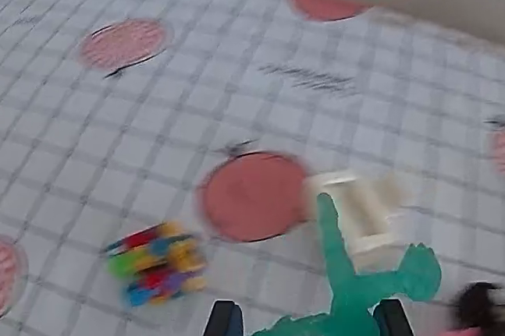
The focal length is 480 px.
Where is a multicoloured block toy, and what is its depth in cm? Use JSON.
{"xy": [158, 263], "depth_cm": 22.9}
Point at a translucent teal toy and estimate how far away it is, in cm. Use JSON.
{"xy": [345, 330], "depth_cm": 11.7}
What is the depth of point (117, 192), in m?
0.286
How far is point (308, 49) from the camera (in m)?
0.372
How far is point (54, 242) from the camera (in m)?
0.263
